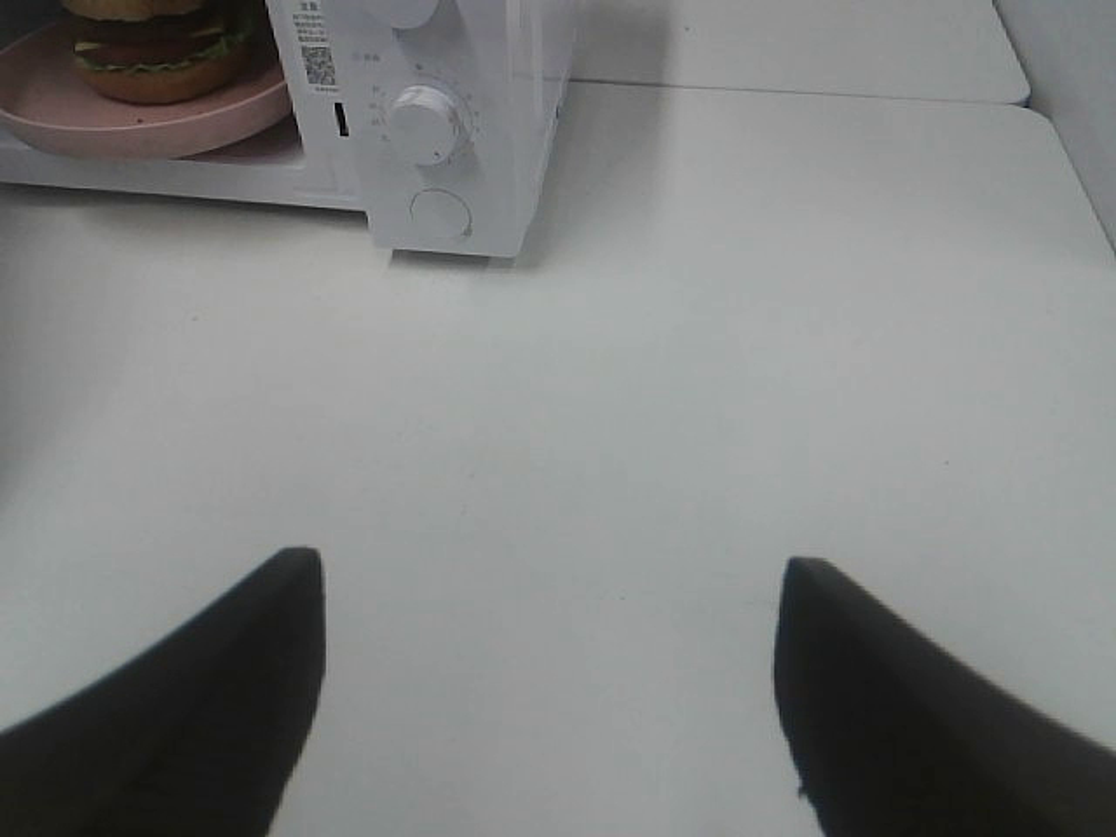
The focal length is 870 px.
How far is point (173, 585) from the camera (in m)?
0.396
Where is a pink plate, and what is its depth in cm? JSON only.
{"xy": [47, 105], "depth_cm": 51.4}
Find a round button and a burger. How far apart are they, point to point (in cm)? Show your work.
Round button: at (428, 129), depth ≈ 43.5 cm
Burger: at (142, 51), depth ≈ 46.9 cm
Difference in the image plane ≈ 16.5 cm
Depth difference = 46.9 - 43.5 = 3.4 cm
Straight-line distance = √(difference in the image plane² + depth difference²) = √(16.5² + 3.4²) = 16.8 cm
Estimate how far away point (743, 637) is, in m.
0.377
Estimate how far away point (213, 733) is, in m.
0.083
